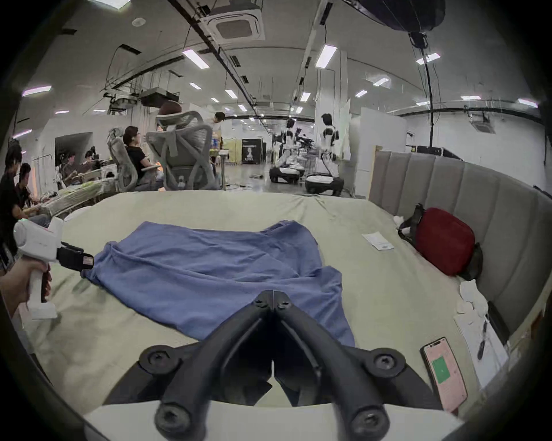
* **farther item, the surface at [169, 274] vs the surface at [331, 141]:** surface at [331, 141]
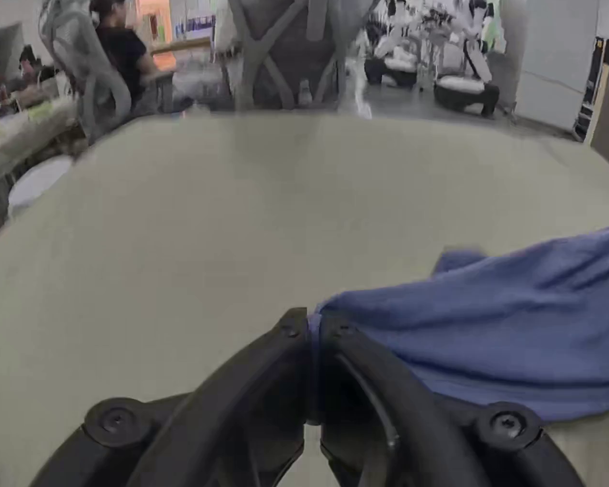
* **farther item, the surface at [313, 40] vs the surface at [123, 233]:** surface at [313, 40]
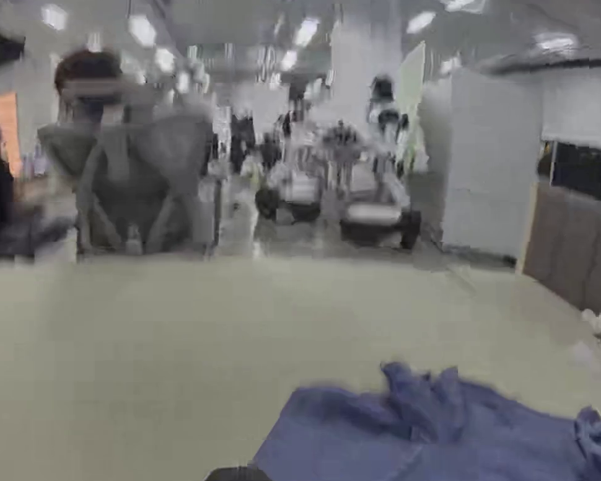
* **farther item, the surface at [271, 17] vs the surface at [113, 268]:** surface at [271, 17]
